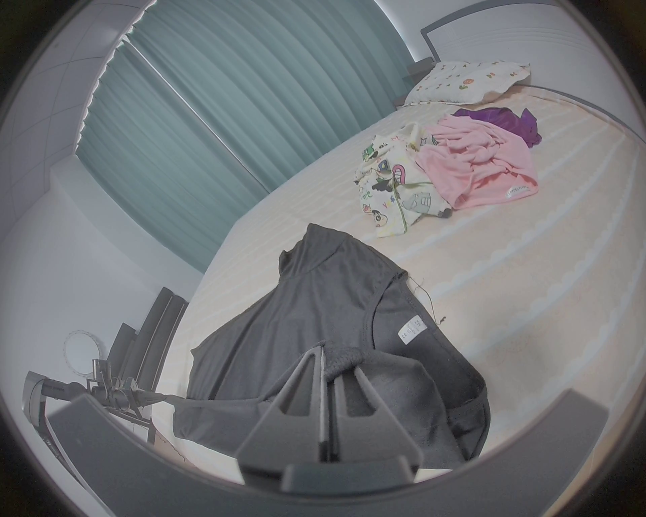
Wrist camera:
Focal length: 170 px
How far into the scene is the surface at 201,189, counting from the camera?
58.0 in.

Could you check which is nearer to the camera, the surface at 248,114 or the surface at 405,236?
The surface at 405,236.

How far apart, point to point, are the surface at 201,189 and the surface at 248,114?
33.9 in.

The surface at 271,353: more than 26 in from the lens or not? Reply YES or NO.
NO.

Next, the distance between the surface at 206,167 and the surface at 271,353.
70.6 in.

